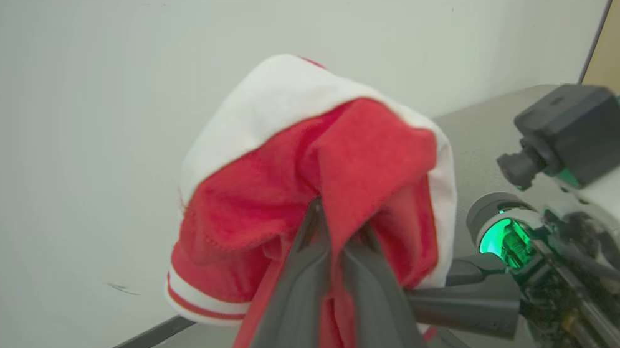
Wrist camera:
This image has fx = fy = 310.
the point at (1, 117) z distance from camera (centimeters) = 37.7
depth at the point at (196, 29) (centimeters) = 45.0
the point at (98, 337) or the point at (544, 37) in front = point at (98, 337)
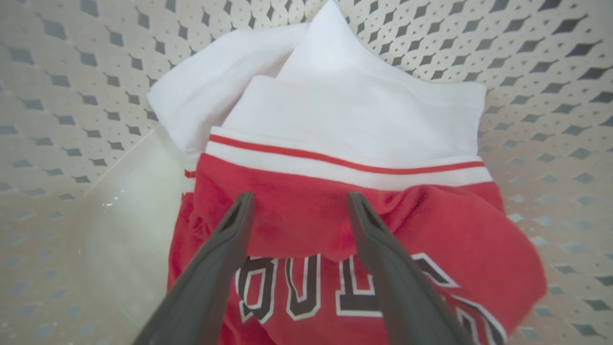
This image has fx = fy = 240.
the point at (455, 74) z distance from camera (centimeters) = 13.5
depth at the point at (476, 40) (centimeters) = 11.7
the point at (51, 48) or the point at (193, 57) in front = point at (51, 48)
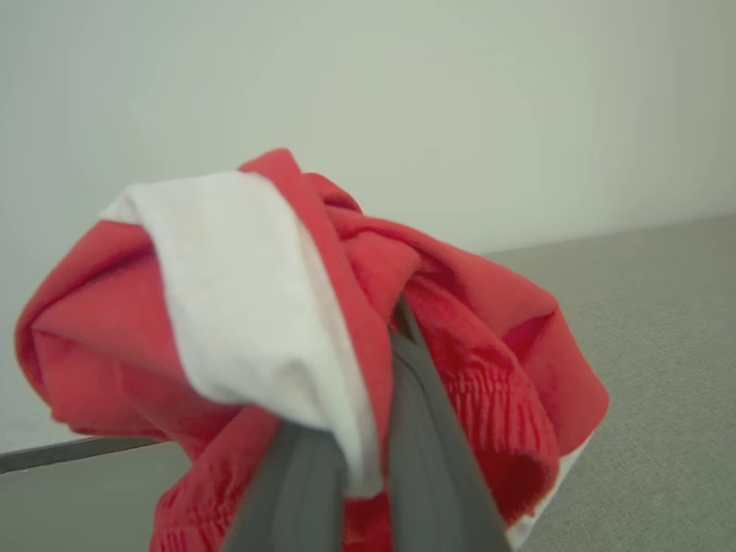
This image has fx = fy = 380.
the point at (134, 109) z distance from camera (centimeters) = 37.1
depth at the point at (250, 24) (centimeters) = 37.4
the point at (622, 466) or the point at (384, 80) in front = point at (622, 466)
